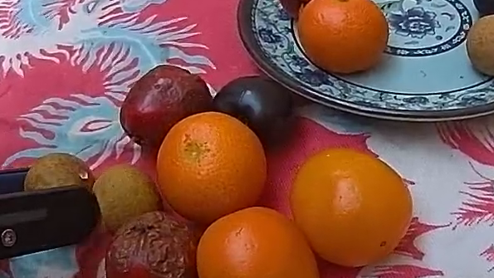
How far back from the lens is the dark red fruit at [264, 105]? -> Somewhere near 16.9cm.
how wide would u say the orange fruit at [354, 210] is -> I'd estimate 3.5cm.
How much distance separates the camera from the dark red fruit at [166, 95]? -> It's about 17.1cm away.
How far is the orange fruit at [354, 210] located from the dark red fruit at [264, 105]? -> I'd say 5.4cm.
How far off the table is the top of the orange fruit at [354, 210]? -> It reaches 2.6cm.
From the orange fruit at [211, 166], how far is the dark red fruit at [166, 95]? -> About 4.1cm.
